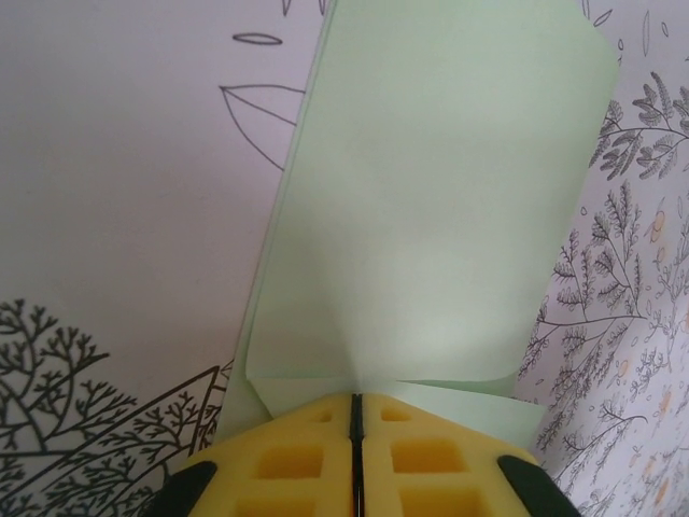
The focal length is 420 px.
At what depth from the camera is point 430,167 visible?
91mm

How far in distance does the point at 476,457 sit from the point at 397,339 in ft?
0.122

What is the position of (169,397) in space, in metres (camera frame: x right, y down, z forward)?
(-0.030, 0.023, 0.069)

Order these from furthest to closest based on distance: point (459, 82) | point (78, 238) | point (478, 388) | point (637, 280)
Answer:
point (637, 280)
point (478, 388)
point (459, 82)
point (78, 238)

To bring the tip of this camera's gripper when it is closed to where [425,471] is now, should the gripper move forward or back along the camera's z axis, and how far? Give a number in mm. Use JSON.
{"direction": "back", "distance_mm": 21}

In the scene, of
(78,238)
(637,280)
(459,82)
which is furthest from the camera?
(637,280)

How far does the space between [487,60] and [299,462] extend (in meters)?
0.091

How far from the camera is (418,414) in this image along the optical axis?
79 millimetres

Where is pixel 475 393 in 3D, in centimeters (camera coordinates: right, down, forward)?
(3.7, 3.9, 12.3)

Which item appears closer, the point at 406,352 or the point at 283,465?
the point at 283,465

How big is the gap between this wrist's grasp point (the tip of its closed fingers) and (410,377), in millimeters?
18

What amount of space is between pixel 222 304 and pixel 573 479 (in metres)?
0.198

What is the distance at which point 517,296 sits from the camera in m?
0.123

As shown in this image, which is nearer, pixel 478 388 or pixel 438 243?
pixel 438 243

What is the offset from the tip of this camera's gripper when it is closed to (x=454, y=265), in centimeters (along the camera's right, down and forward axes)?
(2.4, -3.3, 1.0)

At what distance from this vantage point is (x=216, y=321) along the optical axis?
7.1cm

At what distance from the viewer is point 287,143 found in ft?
0.232

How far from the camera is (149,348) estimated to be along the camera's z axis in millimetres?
65

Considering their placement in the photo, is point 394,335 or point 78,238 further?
point 394,335

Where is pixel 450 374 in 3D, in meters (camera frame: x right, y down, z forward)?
(0.028, 0.031, 0.113)

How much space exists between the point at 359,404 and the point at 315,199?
41 millimetres

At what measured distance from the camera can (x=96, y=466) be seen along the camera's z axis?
6.5 centimetres

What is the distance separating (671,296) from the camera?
0.694 feet

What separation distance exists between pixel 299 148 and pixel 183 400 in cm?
4.7

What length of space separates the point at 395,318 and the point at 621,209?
11.1 centimetres

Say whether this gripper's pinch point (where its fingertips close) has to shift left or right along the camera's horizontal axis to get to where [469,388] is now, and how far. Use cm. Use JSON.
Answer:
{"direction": "right", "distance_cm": 3.3}

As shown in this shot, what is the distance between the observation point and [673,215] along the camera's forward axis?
185 mm
